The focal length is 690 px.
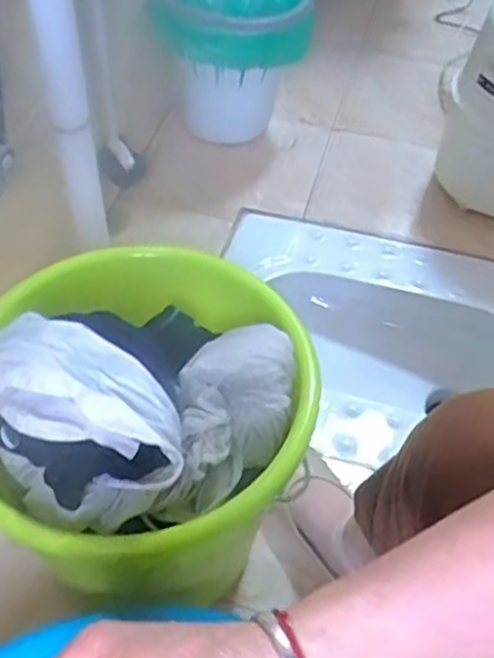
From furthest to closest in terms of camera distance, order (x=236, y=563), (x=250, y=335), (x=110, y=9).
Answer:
(x=110, y=9) → (x=236, y=563) → (x=250, y=335)

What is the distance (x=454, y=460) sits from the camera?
0.402 metres

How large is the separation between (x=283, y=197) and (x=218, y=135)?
0.162 meters

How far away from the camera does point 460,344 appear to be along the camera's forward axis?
1.091m

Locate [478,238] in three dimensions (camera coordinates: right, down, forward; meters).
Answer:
(0.386, -0.151, 1.168)

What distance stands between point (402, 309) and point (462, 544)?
0.832m

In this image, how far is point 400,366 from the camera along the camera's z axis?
114.9 centimetres

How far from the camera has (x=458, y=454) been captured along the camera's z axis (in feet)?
1.314

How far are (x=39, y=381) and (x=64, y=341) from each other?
0.047 metres

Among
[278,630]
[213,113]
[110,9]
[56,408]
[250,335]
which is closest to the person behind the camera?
[278,630]

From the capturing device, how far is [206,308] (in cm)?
71.3

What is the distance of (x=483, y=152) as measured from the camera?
1.084 metres

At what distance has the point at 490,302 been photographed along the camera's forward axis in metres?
1.084

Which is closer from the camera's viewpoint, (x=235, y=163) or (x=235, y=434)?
(x=235, y=434)

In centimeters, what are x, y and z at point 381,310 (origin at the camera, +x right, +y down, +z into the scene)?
(21.5, -2.9, 112.5)

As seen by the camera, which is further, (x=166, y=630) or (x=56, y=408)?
(x=56, y=408)

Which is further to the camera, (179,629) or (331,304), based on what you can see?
(331,304)

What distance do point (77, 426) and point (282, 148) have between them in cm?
87.6

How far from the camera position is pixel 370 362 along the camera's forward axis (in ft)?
3.818

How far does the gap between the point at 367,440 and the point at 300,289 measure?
29.7 centimetres

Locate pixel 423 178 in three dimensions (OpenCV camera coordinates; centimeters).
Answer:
(30.7, -26.3, 121.3)

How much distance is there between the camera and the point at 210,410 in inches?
23.74

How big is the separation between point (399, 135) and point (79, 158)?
2.113ft
